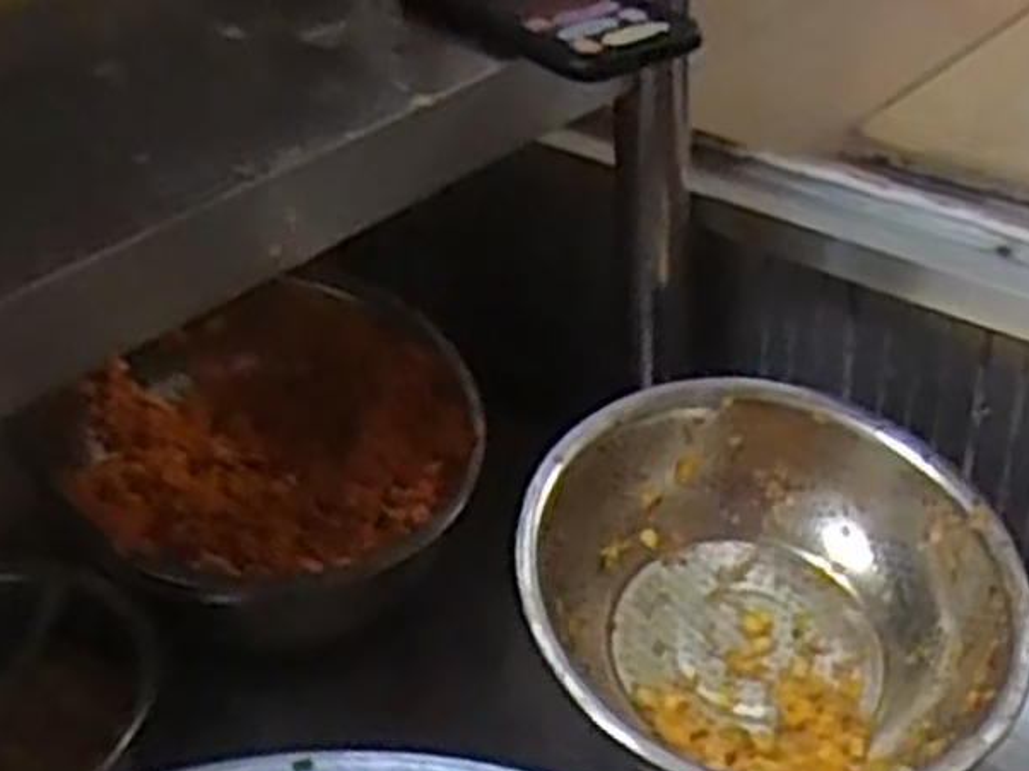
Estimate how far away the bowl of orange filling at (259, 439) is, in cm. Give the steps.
Edge pixels: (91, 533), (458, 354)
Real size ≈ 24.7 cm
Size in pixels = √((458 − 91)² + (533 − 354)²) = 408 px
Focal length ≈ 1350 px
Depth = focal length × real size ÷ size in pixels = 1350 × 24.7 ÷ 408 = 81.7 cm
